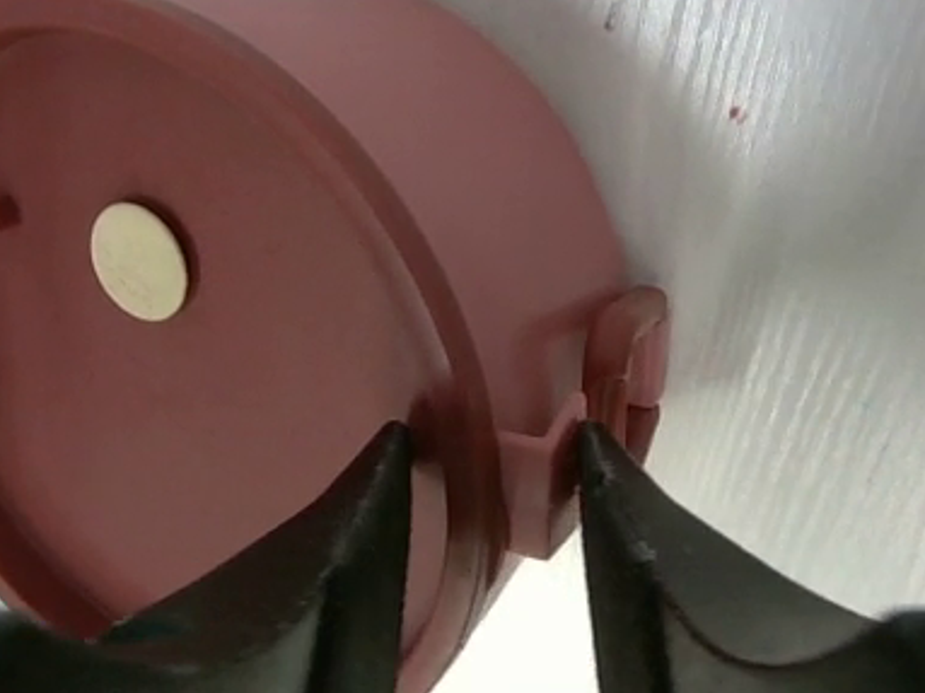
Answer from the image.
If we only count the gripper's forward direction, how far is the lid near (175, 276) from the fingertips? -> 2.7 cm.
Camera view: the lid near (175, 276) left or right of the gripper? -> Confirmed: left.
